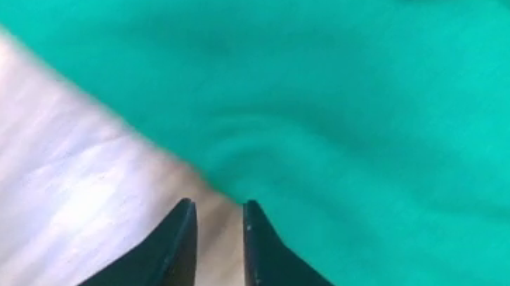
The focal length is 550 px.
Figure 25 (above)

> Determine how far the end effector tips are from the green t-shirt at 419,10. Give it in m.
0.075 m
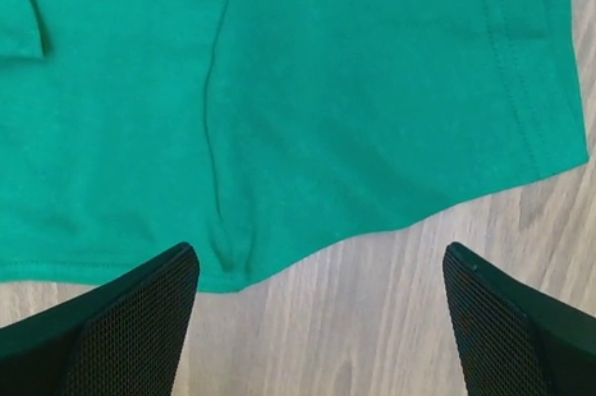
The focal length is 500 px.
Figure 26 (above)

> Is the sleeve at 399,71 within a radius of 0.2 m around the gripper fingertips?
Yep
